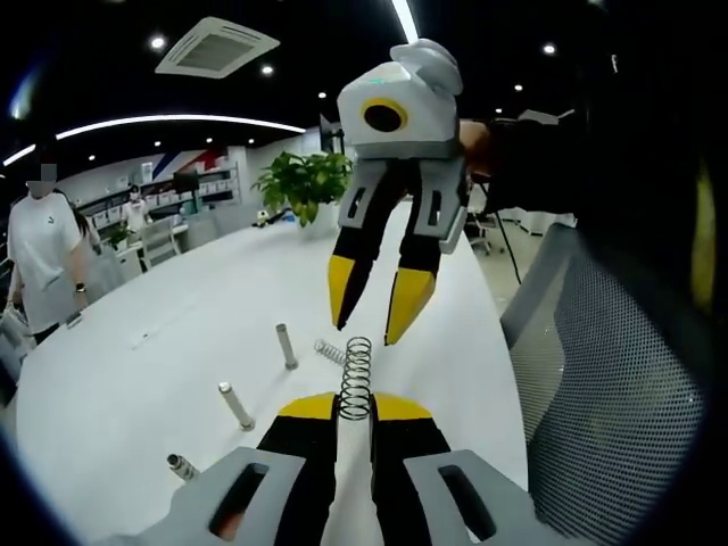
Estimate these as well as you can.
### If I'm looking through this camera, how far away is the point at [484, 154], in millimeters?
Its depth is about 189 mm.

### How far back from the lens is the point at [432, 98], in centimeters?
10.3 cm.

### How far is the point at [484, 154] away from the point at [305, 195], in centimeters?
Straight line: 64.8 cm.

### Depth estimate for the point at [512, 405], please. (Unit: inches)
Somewhere near 7.1 in.

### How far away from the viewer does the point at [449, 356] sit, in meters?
The point at [449, 356] sits about 0.263 m away.

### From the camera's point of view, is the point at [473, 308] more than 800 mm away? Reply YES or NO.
NO

